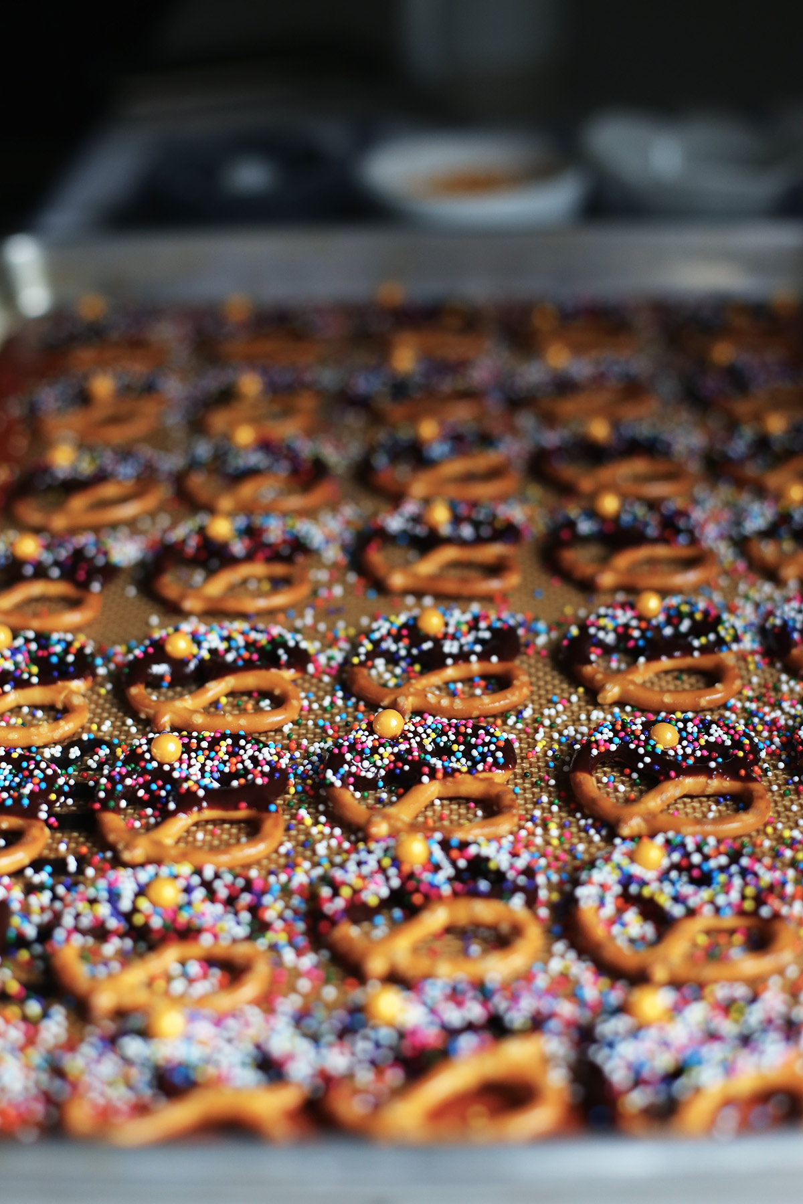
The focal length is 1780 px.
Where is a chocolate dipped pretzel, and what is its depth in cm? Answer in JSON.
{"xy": [673, 776], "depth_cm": 43.9}
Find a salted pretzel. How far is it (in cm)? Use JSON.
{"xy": [194, 1116], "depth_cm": 35.4}
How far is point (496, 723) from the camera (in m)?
0.463
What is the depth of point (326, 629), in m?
0.502
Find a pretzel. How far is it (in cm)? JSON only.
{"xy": [459, 1091], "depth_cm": 36.2}
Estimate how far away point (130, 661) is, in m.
0.483
